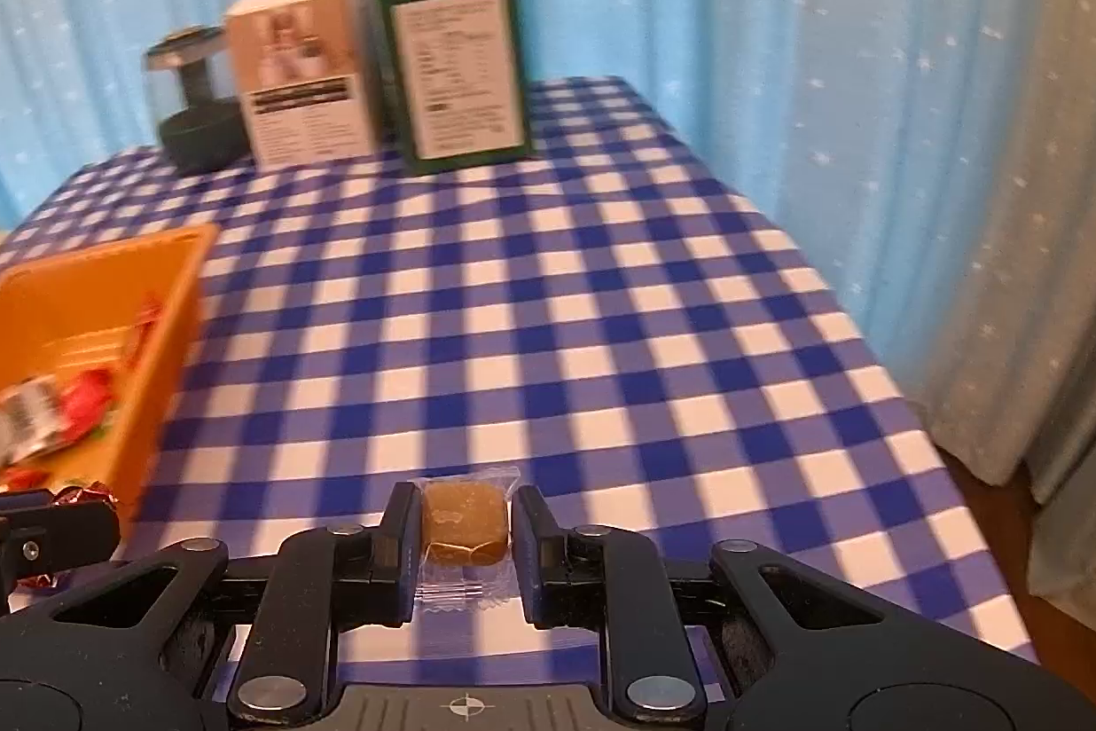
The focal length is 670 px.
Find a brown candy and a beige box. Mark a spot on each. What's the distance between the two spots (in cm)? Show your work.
Brown candy: pixel (465, 514), depth ≈ 12.9 cm
Beige box: pixel (297, 46), depth ≈ 61.4 cm
Gap in the image plane ≈ 37.6 cm
Depth gap = 61.4 - 12.9 = 48.5 cm
Distance = sqrt(gap in the image plane^2 + depth gap^2) = sqrt(37.6^2 + 48.5^2) = 61.4 cm
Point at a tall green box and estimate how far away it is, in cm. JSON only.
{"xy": [450, 43], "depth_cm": 54.3}
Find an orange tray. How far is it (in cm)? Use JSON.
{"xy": [60, 315], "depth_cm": 48.2}
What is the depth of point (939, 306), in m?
0.980
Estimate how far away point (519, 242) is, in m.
0.502
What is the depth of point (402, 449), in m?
0.360
